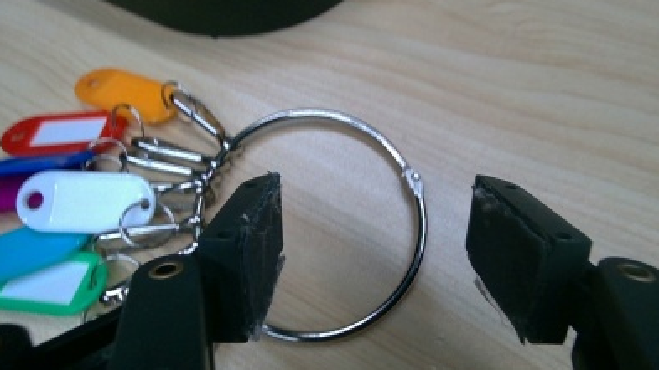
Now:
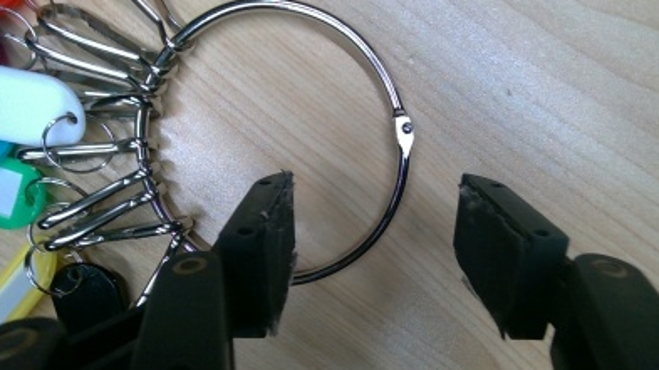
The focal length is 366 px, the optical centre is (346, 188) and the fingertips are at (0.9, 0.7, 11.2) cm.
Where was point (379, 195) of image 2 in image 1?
[405, 239]
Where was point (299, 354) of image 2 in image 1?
out of view
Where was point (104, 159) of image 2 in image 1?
[167, 236]
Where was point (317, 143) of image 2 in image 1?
[345, 205]
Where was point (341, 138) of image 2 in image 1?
[363, 198]
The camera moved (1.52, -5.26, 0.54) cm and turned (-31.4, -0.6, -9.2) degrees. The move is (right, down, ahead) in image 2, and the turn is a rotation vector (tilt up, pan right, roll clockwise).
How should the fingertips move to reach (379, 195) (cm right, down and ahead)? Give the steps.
Same point in image 1: (405, 239)
Lens distortion: small
Corrected for the turn = (405, 239) rotated by (31.4, 0.6, 9.2) degrees = (421, 40)
Disparity in y = 40 - 195 = -155 px
Pixels from centre = 40 - 188 = -148 px
Depth = (focal length * move down - pixels from centre * move ahead) / disparity = (366 * (-5.26) - (-148) * 0.54) / (-155) = (-1925.16 - (-79.92)) / (-155) = -1845.24 / (-155) = 11.9 cm
Right of the camera = (x - centre x) * depth / focal length = (379 - 346) * 11.9 / 366 = 1.1 cm
Down from the camera = (y - centre y) * depth / focal length = (195 - 188) * 11.9 / 366 = 0.2 cm
Offset = (right, down, depth) - fingertips = (1.1, 0.2, 11.9) - (0.9, 0.7, 11.2) = (0.2, -0.5, 0.7) cm
If I closed now, would that point be between the fingertips? maybe
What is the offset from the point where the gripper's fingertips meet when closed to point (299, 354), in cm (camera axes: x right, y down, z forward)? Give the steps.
Same point in image 1: out of view, so can't triangulate
Depth ≈ 13.0 cm
Right of the camera = (x - centre x) * depth / focal length = (299 - 346) * 13.0 / 366 = -1.7 cm
Down from the camera = (y - centre y) * depth / focal length = (354 - 188) * 13.0 / 366 = 5.9 cm
Offset = (right, down, depth) - fingertips = (-1.7, 5.9, 13.0) - (0.9, 0.7, 11.2) = (-2.6, 5.2, 1.8) cm
If I closed now, would that point be between the fingertips? no
